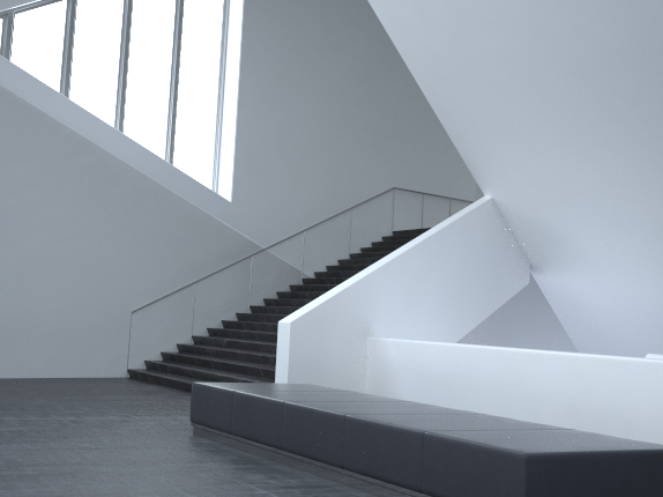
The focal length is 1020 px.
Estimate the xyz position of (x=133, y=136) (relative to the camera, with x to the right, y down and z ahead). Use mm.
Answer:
(-4081, -2298, 21032)

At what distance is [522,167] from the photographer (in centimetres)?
1676

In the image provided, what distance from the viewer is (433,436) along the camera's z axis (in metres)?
7.41

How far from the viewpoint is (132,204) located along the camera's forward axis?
799 inches

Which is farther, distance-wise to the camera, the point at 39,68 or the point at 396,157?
the point at 396,157

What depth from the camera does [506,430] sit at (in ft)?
25.9

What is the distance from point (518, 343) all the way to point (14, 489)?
19.8 meters

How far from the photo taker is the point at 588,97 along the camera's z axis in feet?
43.9

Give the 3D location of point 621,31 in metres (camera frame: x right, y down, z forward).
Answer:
(3.34, -2.49, 11.63)

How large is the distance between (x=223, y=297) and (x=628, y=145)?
10.7 metres

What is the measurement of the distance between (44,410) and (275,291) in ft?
33.0

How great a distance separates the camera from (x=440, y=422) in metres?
8.27

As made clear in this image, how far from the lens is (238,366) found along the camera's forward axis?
56.7 ft

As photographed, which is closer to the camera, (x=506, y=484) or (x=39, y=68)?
(x=506, y=484)

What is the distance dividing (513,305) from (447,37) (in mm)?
12565

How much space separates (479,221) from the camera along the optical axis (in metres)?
18.5

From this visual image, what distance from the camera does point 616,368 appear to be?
36.3 ft

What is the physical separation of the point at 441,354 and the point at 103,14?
1090cm

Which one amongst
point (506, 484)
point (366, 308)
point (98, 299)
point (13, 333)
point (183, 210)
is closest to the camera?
point (506, 484)

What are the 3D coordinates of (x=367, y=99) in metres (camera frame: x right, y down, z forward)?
(0.90, -3.66, 25.11)

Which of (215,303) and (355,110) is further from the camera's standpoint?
(355,110)

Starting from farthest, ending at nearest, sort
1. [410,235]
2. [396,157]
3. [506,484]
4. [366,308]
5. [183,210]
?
1. [396,157]
2. [410,235]
3. [183,210]
4. [366,308]
5. [506,484]

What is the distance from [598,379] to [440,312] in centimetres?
625
